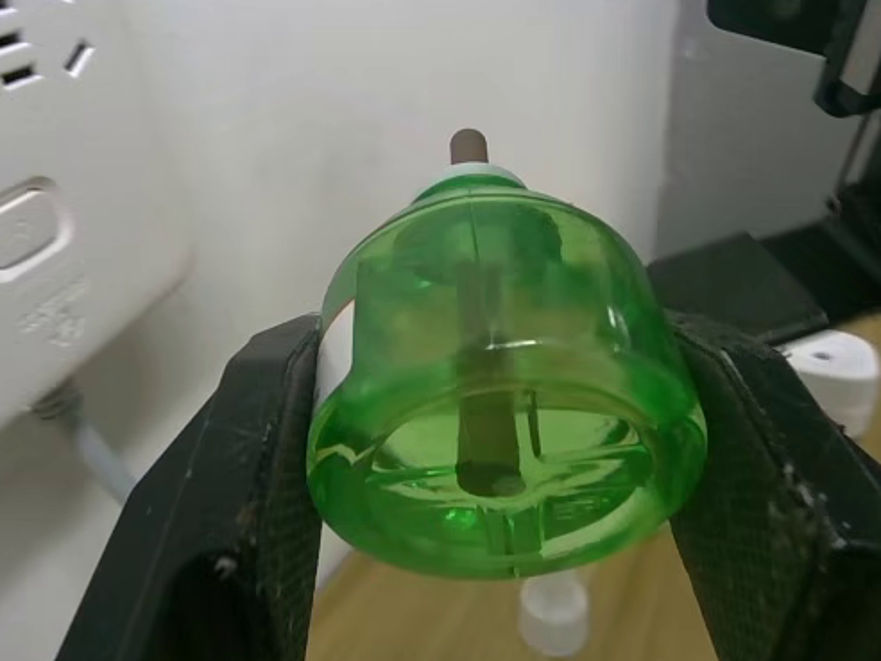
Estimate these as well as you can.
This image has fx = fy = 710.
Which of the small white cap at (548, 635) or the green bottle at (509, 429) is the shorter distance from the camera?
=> The green bottle.
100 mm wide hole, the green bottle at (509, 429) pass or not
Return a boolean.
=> True
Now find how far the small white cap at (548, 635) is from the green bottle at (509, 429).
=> 251 mm.
